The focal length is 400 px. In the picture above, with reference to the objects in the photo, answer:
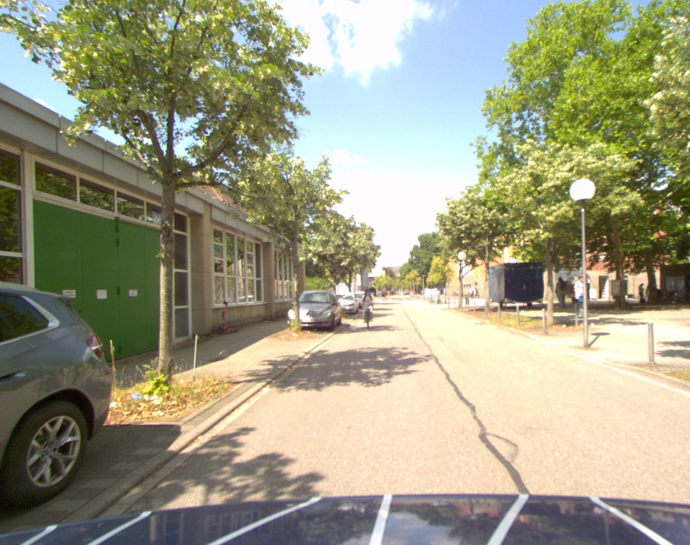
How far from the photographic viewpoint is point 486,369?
7.86 meters

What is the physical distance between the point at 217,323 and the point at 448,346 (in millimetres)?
8830

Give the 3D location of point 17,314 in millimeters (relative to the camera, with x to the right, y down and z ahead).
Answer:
(-2493, 336, 3397)

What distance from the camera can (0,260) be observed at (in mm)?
7647

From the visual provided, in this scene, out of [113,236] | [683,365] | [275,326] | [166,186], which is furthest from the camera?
[275,326]

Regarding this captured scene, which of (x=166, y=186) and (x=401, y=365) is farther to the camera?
(x=401, y=365)

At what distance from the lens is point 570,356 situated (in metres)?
8.91

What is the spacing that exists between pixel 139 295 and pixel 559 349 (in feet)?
36.6

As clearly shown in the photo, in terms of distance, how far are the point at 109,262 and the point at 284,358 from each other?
15.3ft

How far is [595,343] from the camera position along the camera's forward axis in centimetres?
1021

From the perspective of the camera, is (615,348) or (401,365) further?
(615,348)

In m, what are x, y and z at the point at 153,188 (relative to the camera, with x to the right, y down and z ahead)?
(-2.79, -1.23, 6.42)

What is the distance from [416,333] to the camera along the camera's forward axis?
14852 mm

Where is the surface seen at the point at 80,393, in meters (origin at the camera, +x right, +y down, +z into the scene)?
(-2.16, 1.01, 3.56)

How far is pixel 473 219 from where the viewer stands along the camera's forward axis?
2204 centimetres

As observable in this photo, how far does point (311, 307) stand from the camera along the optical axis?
51.9 feet

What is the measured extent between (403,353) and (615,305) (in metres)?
17.6

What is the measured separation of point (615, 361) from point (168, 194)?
357 inches

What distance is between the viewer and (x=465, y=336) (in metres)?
13.6

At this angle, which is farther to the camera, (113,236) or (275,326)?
(275,326)

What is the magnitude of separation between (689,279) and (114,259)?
41.0 metres

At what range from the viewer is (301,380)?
7.72 meters

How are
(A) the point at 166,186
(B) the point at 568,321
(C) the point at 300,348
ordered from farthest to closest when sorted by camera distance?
(B) the point at 568,321
(C) the point at 300,348
(A) the point at 166,186
